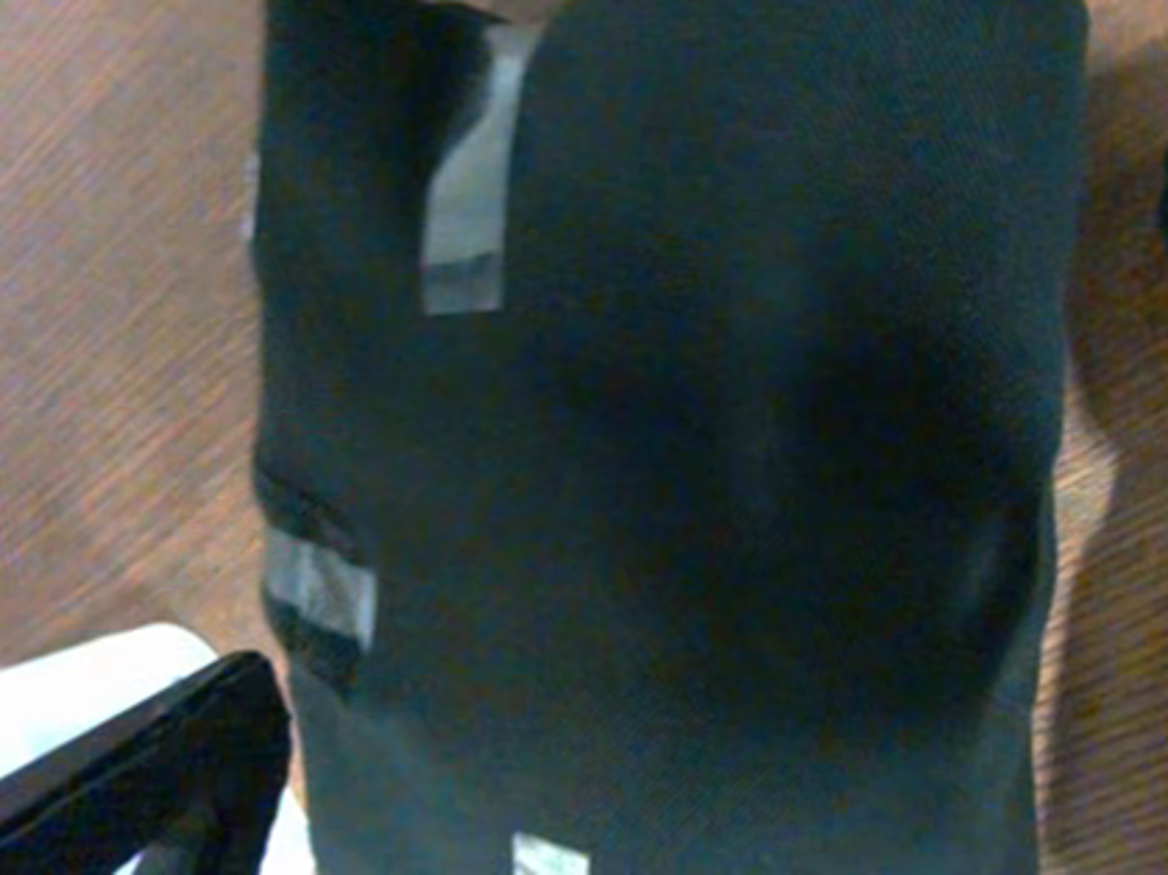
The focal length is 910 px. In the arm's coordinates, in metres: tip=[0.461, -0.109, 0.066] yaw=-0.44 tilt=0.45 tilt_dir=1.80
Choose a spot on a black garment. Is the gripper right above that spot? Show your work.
Black garment: pixel (673, 480)
Spot straight below the gripper: (763, 614)
Offset right in the picture: about -0.012 m
Offset up in the picture: about 0.019 m
Picture right, in the arm's axes = (cos(yaw), sin(yaw)) = (cos(-0.44), sin(-0.44)) = (0.905, -0.426)
Picture up, in the arm's axes = (-sin(yaw), cos(yaw)) = (0.426, 0.905)
Move = offset right * picture right + offset up * picture up = -0.012 * (0.905, -0.426) + 0.019 * (0.426, 0.905) = (-0.003, 0.022) m
New position = tip + move = (0.461, -0.109) + (-0.003, 0.022) = (0.458, -0.087) m
Distance to move = sqrt((-0.003)^2 + 0.022^2) = 0.022 m
Lined up (within 0.02 m)? 0.022 >= 0.02, so no
